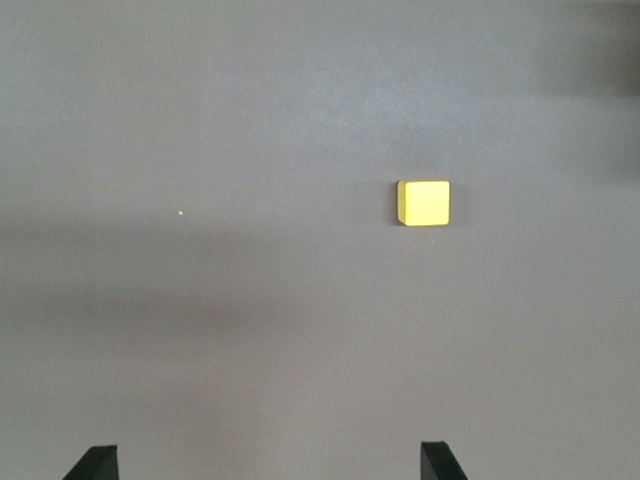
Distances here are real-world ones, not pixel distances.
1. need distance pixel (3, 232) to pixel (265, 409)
Straight line: 40 cm.
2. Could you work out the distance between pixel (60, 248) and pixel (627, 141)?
Roughly 71 cm.
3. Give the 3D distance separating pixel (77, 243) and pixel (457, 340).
I'd say 50 cm.
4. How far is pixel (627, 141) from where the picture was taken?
Maybe 64 cm.
